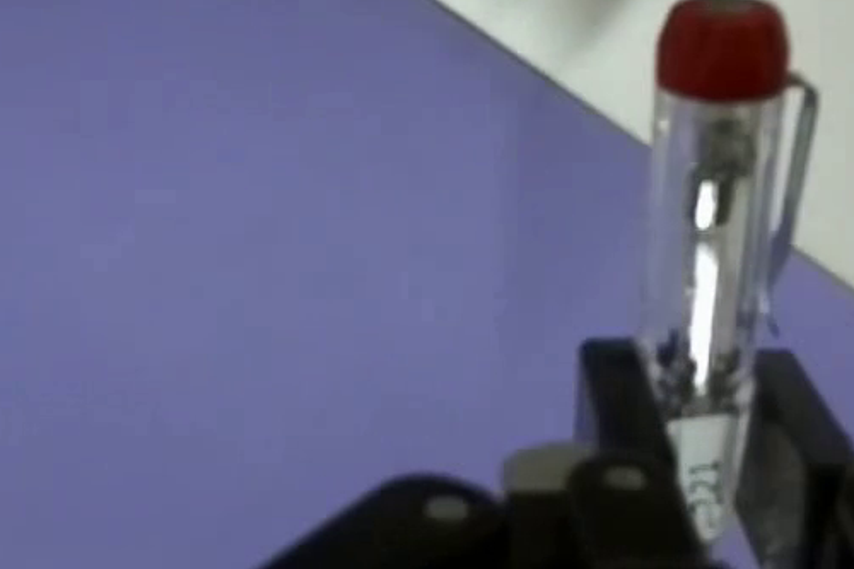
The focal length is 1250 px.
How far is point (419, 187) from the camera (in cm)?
26.0
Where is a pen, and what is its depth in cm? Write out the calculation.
Position in the image: (716, 236)
Endpoints: (647, 264), (778, 272)
Size in pixels = √((778 − 647)² + (272 − 264)²) = 131 px
Real size ≈ 1.6 cm
Distance = focal length × real size / size in pixels = 1250 × 1.6 / 131 = 15.3 cm
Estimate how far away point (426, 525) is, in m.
0.117
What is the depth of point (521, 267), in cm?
27.1
